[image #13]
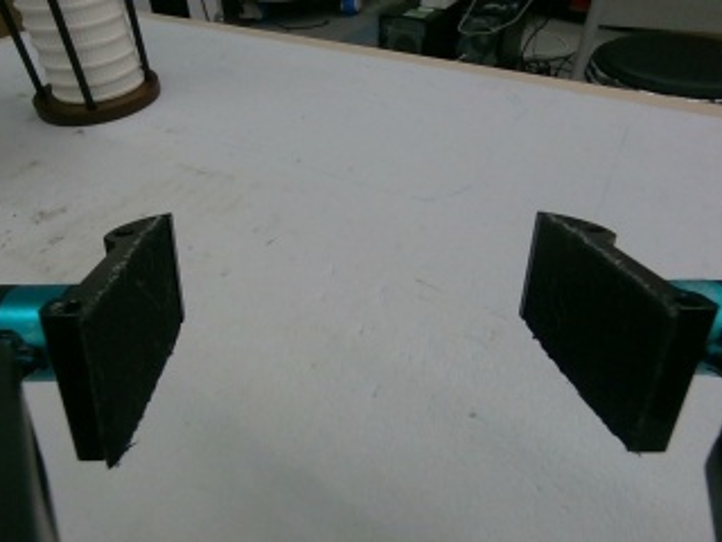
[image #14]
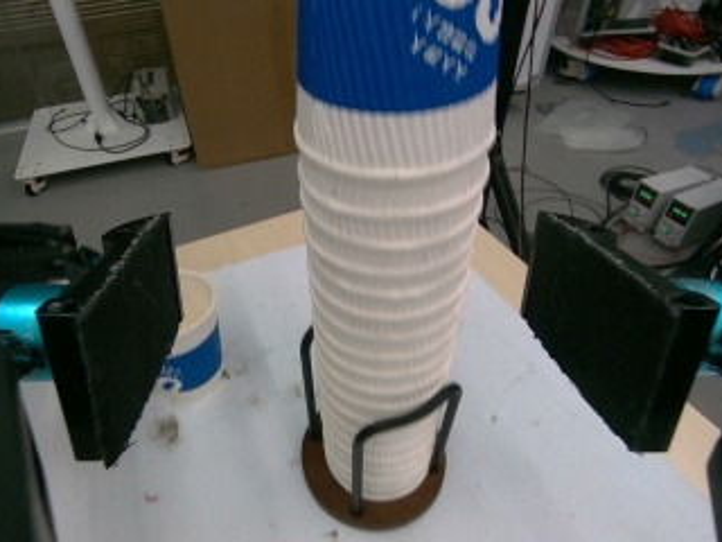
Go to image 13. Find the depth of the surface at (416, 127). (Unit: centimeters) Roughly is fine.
36 cm.
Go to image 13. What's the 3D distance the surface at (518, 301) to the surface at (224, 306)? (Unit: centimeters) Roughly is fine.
14 cm.
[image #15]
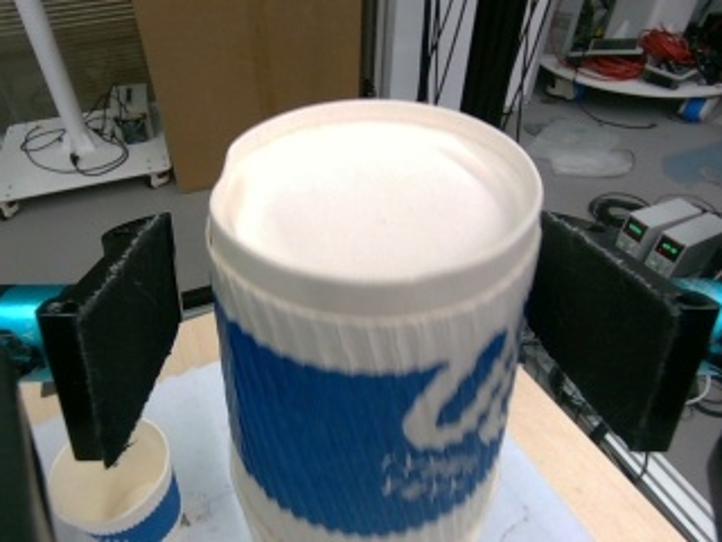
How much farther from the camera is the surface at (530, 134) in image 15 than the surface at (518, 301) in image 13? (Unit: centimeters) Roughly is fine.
200 cm.
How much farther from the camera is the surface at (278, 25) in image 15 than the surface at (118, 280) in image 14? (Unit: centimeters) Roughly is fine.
149 cm.
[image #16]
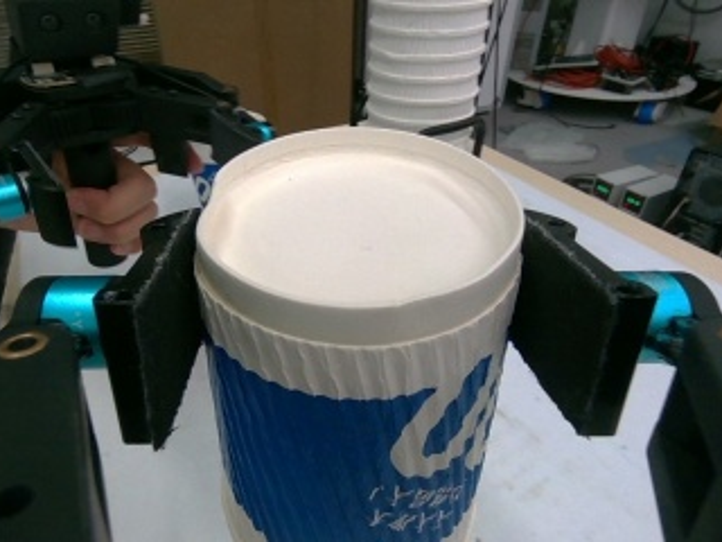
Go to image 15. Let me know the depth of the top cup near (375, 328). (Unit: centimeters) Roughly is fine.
9 cm.
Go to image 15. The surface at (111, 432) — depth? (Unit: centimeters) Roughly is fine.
8 cm.
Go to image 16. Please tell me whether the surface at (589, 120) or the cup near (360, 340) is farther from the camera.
The surface at (589, 120).
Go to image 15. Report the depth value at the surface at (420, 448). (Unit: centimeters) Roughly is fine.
10 cm.
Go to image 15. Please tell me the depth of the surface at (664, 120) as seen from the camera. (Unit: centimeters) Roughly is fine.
237 cm.
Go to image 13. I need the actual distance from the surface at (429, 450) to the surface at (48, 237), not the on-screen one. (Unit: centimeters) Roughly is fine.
24 cm.
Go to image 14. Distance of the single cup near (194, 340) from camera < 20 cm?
Nope.
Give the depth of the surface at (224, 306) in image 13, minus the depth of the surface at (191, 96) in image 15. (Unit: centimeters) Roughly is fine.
-139 cm.
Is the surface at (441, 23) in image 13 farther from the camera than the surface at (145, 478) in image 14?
Yep.
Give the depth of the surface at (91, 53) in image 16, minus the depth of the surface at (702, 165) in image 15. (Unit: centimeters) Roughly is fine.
-186 cm.
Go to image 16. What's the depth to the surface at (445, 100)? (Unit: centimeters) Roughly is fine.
33 cm.
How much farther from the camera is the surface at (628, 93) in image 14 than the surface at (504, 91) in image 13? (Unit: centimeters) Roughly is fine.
202 cm.
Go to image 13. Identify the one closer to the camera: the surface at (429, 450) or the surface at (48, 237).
The surface at (429, 450).
